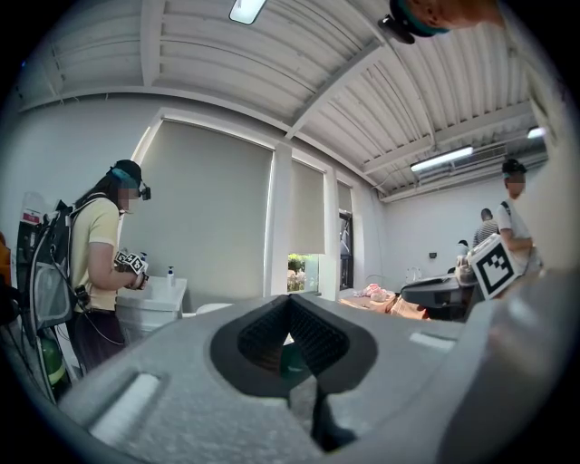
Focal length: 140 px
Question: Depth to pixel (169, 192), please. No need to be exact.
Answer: Its depth is about 1.09 m.

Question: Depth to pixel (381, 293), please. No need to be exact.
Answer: Its depth is about 1.41 m.

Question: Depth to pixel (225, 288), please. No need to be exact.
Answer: Its depth is about 1.28 m.

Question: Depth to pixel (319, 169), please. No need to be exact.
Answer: Its depth is about 2.25 m.

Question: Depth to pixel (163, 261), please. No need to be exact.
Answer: Its depth is about 1.00 m.

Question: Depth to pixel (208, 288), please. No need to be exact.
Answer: Its depth is about 1.19 m.

